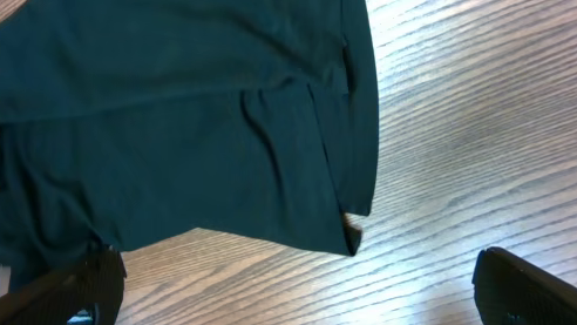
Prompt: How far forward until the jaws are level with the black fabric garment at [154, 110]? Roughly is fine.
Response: About 0.27 m along the axis.

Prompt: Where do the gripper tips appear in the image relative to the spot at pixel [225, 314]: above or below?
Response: The gripper tips appear above the spot at pixel [225, 314] in the image.

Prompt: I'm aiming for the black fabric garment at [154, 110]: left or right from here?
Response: From what I can see, left.

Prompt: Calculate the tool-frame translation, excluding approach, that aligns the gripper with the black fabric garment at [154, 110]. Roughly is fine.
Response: Go 0.14 m to the left and 0.07 m down.

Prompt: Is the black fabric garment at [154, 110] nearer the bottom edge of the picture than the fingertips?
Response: No.

